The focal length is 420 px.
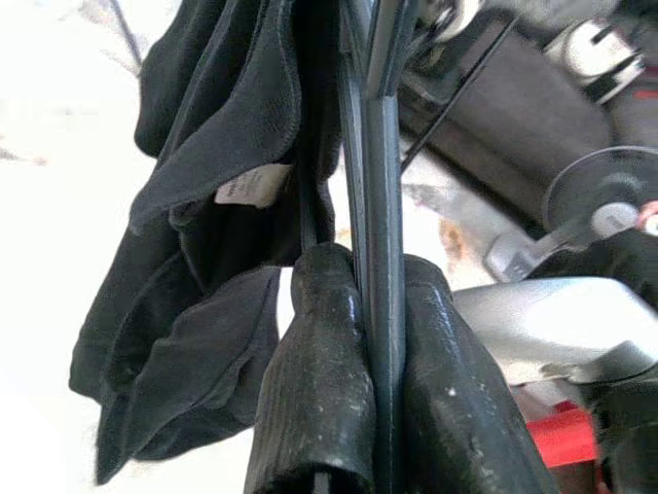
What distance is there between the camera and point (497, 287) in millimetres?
335

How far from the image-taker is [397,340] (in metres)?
0.062

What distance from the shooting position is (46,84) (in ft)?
3.349

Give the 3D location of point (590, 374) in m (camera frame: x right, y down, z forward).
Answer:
(0.201, 0.099, 0.322)

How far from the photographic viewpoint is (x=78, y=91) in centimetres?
105.2

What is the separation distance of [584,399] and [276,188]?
328mm

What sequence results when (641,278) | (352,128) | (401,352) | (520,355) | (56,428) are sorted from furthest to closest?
(56,428), (641,278), (520,355), (352,128), (401,352)

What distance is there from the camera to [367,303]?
65 millimetres

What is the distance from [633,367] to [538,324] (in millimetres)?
76

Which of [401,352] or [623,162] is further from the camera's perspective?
[623,162]

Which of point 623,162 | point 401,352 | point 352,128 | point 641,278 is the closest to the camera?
point 401,352

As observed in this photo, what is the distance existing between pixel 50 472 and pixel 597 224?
47.10 inches

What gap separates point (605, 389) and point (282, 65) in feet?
1.163

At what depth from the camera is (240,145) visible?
0.117 m

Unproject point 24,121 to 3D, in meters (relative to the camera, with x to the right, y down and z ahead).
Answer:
(-0.701, -0.284, 0.938)

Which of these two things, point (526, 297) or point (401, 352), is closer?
point (401, 352)

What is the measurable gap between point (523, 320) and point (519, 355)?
1.08 inches

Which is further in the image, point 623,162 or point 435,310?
point 623,162

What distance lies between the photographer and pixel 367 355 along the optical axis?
63 millimetres

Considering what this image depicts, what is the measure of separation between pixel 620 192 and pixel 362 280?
117.3 centimetres

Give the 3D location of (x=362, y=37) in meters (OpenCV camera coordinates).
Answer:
(0.005, -0.037, 0.073)

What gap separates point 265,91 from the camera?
0.351ft

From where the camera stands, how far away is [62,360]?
2.337 feet
